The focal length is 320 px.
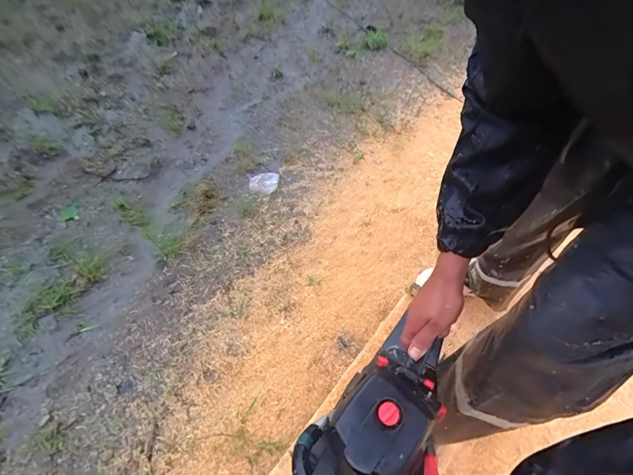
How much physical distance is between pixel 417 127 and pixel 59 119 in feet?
7.54

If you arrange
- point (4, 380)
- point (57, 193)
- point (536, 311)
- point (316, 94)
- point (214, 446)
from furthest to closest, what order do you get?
point (316, 94), point (57, 193), point (4, 380), point (214, 446), point (536, 311)

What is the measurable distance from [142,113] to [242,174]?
1.08m

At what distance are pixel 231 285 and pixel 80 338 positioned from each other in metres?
0.53

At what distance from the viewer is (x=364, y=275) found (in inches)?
48.73

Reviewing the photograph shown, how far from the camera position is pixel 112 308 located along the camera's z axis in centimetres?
118.7

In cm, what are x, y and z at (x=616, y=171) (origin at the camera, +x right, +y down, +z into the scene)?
(39.1, -8.6, 42.3)

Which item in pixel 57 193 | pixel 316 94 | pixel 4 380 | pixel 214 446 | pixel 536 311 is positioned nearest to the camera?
pixel 536 311

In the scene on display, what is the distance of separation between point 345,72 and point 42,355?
2538 mm

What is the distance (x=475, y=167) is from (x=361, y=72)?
2.44 metres

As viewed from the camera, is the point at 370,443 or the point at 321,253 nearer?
the point at 370,443

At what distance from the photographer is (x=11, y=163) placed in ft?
5.69

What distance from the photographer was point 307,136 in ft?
6.09

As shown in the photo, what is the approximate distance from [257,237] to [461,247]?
1.04m

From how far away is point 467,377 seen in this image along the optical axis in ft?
1.77

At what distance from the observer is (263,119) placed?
1984mm

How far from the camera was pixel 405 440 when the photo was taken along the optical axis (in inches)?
16.47

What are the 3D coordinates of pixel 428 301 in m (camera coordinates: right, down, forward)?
(0.167, 0.095, 0.482)

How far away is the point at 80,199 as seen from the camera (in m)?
1.49

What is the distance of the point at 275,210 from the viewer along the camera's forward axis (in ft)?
4.84

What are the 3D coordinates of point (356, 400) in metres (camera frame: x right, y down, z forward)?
(0.055, 0.223, 0.442)

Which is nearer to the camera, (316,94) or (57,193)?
(57,193)

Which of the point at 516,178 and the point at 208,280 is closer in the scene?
the point at 516,178
